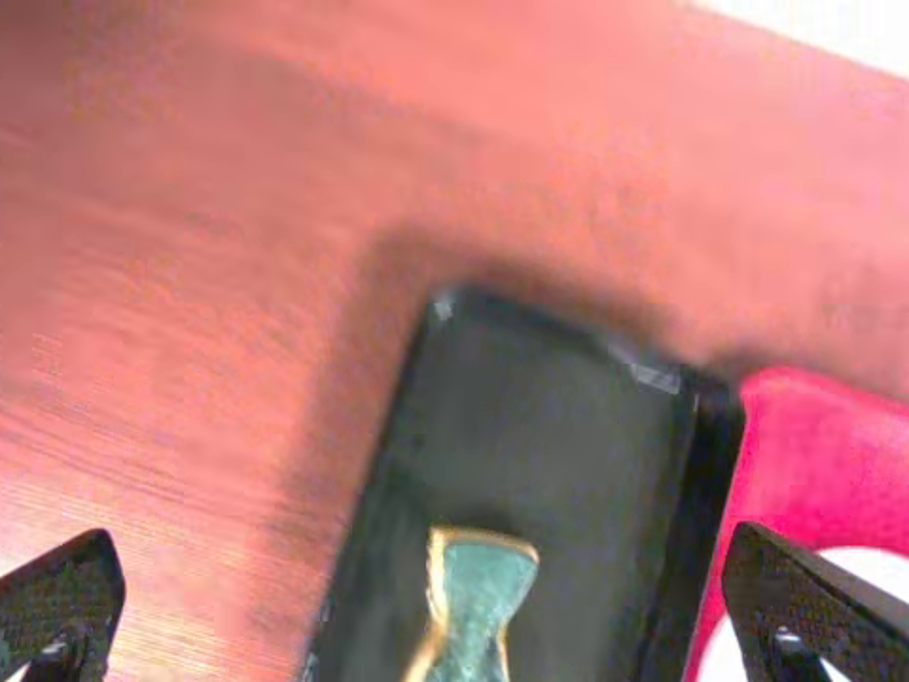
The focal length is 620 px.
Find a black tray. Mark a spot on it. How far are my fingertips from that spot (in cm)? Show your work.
Where the fingertips would meet: at (422, 559), depth ≈ 9.5 cm
Black tray: at (559, 444), depth ≈ 36.0 cm
Ahead = object depth − fingertip depth = 36.0 − 9.5 = 26.5 cm
Right of the fingertips ≈ 7.8 cm
Down from the fingertips ≈ 2.6 cm
Straight-line distance = √(ahead² + right² + down²) = √(26.5² + 7.8² + 2.6²) = 27.7 cm
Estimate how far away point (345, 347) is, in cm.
35.9
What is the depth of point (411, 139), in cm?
38.5
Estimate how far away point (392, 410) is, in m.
0.341
